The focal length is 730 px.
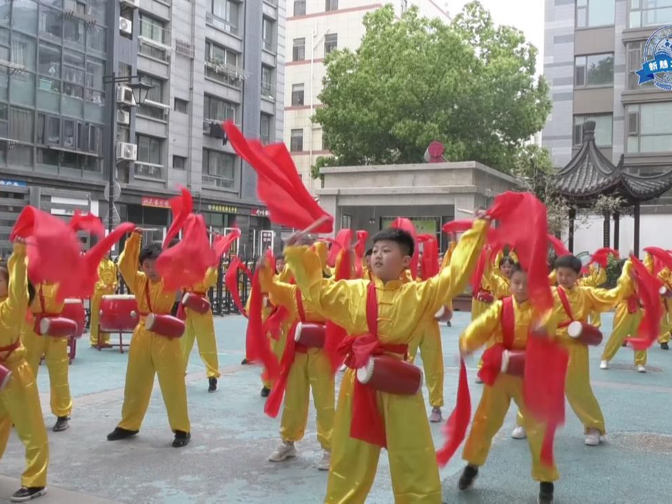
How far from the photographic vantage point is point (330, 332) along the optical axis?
15.2 ft

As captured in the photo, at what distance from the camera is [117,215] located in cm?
1803

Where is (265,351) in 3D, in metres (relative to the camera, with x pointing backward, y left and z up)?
(-5.46, 0.53, -0.75)

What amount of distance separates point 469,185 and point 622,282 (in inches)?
411

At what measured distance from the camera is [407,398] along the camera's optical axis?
378cm

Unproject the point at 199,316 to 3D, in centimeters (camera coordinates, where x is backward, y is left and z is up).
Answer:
(-891, 167, -79)

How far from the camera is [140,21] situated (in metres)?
27.8

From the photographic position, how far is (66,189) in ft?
79.4

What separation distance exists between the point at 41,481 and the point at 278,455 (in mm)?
1745

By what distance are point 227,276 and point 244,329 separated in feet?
21.9

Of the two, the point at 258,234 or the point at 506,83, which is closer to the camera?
the point at 506,83

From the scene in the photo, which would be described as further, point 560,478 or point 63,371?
point 63,371

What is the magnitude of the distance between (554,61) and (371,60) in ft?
27.3

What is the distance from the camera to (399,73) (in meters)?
26.9

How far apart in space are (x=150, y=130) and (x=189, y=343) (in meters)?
20.8

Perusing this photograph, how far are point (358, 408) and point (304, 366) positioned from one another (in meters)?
2.01

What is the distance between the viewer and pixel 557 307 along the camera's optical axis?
5707 mm

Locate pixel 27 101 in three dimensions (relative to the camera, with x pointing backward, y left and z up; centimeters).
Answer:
(-2280, 976, 475)

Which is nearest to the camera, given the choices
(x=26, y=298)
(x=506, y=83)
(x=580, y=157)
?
(x=26, y=298)

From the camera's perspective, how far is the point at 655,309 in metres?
7.09

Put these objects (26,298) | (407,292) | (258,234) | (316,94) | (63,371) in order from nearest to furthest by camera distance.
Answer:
(407,292), (26,298), (63,371), (258,234), (316,94)

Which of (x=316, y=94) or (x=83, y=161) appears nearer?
(x=83, y=161)

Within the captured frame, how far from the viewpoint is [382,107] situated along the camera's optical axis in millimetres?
27112
